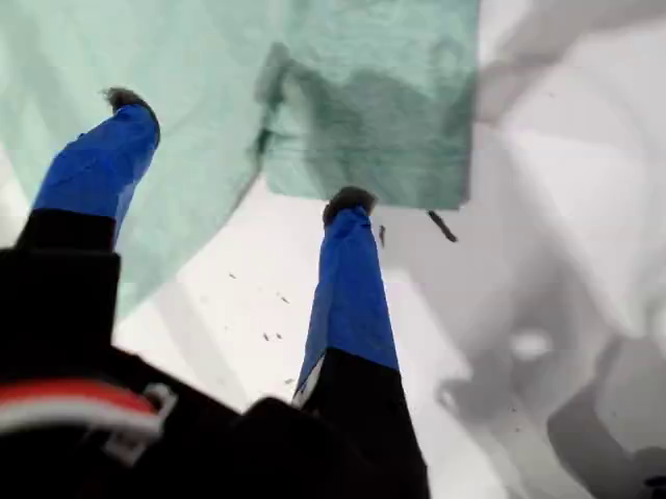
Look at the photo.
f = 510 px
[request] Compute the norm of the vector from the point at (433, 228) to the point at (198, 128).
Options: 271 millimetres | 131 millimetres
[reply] 131 millimetres
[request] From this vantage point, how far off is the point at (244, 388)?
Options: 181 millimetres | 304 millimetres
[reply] 304 millimetres
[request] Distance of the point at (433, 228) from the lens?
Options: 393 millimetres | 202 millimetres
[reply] 202 millimetres
